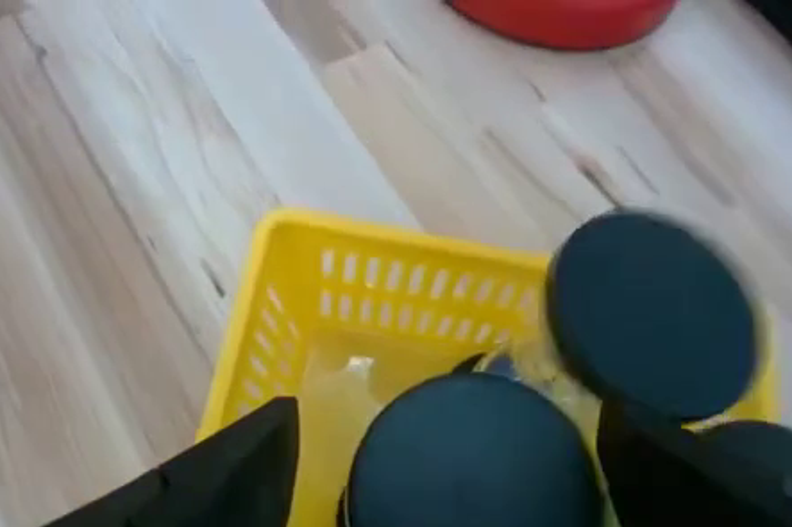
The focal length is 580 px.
teleop check: sideways distance from claw to the yellow tray at (294, 267)? Maybe 4.2 cm left.
For a student exercise: find the displacement, in the gripper frame, from the fingertips to the black-capped jar at (472, 485). 0.3 cm right, 0.5 cm down and 1.2 cm back in the gripper frame.
would 10 cm of forward travel leave the gripper short of the yellow tray at (294, 267)
Write 1 for yes and 0 for no. 0
